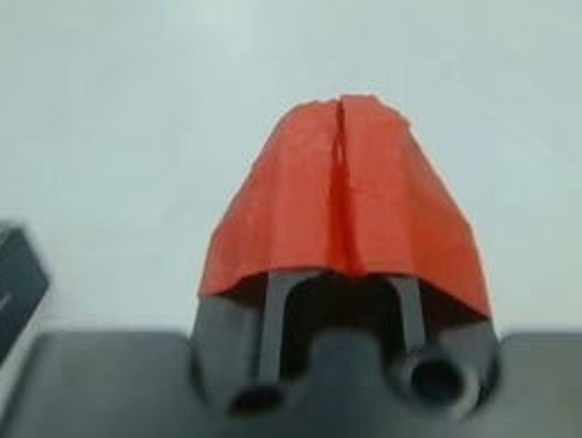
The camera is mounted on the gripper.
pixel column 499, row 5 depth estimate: 29.1 cm
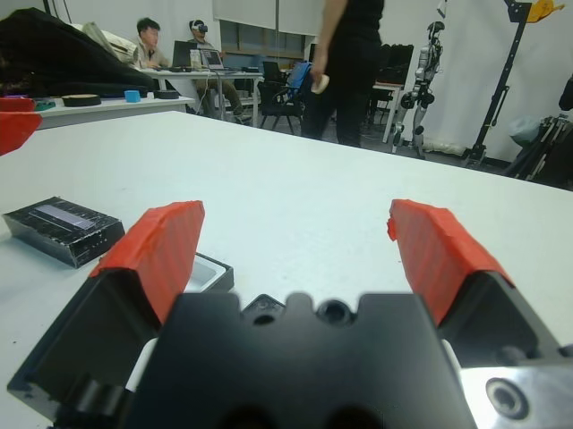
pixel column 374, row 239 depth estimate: 28.5 cm
